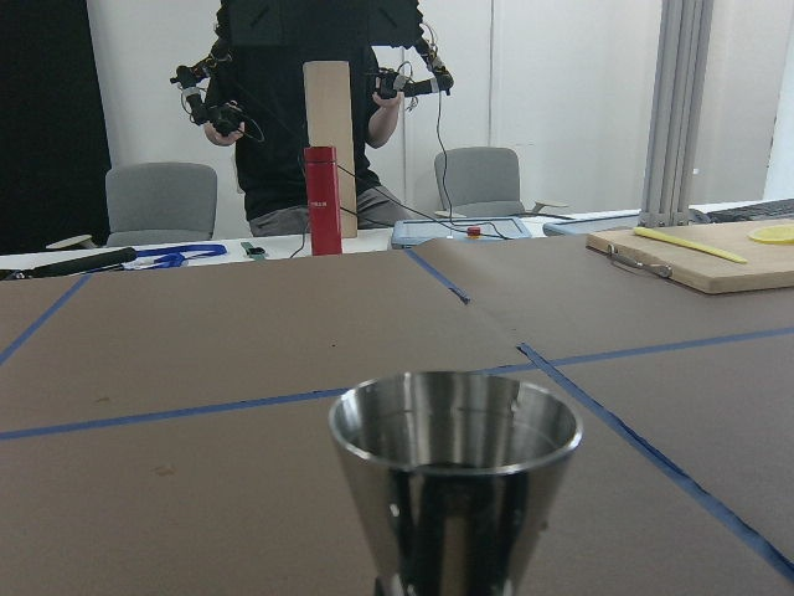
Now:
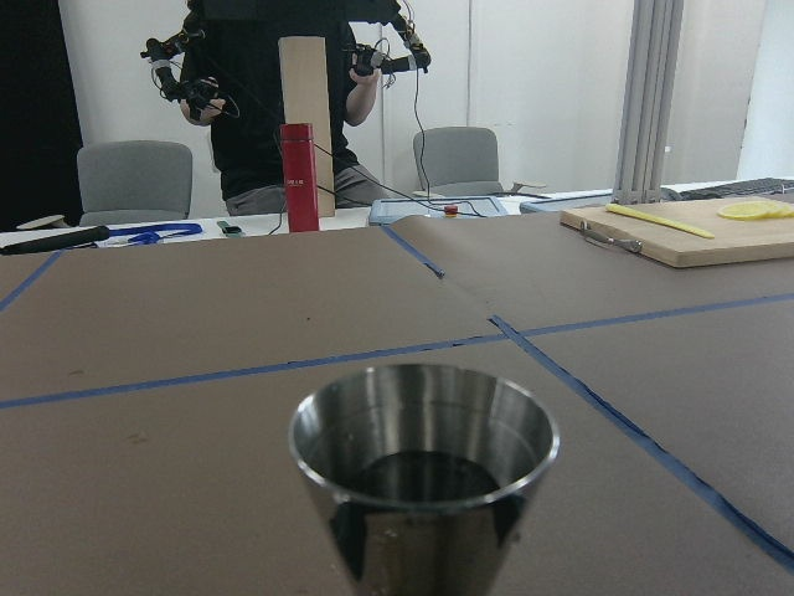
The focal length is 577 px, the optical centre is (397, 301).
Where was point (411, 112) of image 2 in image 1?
[433, 133]
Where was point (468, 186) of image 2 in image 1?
[488, 206]
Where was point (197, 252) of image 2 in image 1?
[222, 275]
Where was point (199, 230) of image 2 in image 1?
[223, 251]
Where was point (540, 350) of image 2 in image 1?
[570, 381]
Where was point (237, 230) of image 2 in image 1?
[261, 251]
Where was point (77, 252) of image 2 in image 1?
[105, 275]
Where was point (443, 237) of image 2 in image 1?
[467, 261]
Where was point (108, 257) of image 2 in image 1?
[134, 280]
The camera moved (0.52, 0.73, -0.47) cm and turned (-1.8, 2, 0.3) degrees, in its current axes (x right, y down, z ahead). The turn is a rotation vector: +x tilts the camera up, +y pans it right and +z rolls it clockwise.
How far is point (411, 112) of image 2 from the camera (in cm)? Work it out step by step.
Same point in image 1: (433, 133)
Lens distortion: small
With the camera's turn undone = (433, 133) rotated by (1.8, -2, -0.3) degrees = (412, 113)
Shift in x = 412 - 411 = 1 px, too small to triangulate
Estimated depth: about 266.6 cm
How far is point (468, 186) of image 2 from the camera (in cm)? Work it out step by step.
Same point in image 1: (488, 206)
Lens distortion: small
With the camera's turn undone = (488, 206) rotated by (1.8, -2, -0.3) degrees = (467, 187)
Shift in x = 467 - 468 = -1 px, too small to triangulate
Estimated depth: about 262.2 cm
